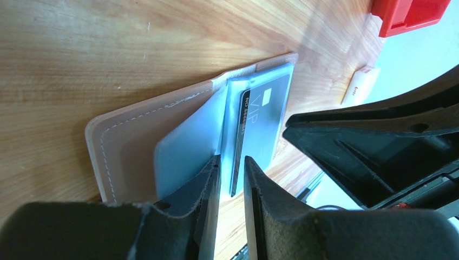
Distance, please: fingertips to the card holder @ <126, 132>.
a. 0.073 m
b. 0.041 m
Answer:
a
